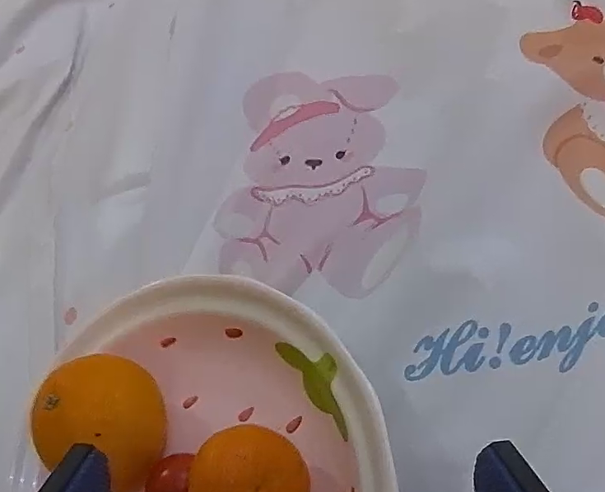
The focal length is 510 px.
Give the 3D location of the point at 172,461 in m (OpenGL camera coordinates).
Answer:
(-0.052, -0.084, -0.182)

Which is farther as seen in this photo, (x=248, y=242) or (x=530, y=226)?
(x=248, y=242)

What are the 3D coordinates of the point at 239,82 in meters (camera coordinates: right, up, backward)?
(-0.040, 0.106, -0.314)

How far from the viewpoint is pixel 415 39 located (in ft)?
0.883

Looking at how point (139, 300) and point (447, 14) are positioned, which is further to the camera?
point (447, 14)

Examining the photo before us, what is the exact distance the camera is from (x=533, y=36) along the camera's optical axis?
233mm

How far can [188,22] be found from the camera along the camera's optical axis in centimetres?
36.2

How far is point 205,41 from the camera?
1.115ft

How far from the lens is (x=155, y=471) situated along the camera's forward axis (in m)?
0.185

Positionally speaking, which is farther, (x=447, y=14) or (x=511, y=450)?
(x=447, y=14)

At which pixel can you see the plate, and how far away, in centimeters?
[362,423], 16.6 centimeters

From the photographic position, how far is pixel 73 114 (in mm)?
376

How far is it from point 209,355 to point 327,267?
0.067 meters

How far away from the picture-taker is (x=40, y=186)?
1.113 ft

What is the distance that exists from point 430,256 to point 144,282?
0.147 m

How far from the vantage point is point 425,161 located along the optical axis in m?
0.226

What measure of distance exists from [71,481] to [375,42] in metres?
0.273

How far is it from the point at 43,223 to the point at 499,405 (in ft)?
0.983

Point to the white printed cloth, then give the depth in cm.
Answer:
(560, 11), 23.4 cm
